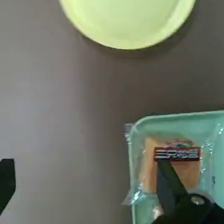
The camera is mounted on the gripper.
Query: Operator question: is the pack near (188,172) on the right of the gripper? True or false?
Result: true
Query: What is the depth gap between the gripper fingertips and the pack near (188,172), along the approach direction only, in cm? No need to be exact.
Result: around 15 centimeters
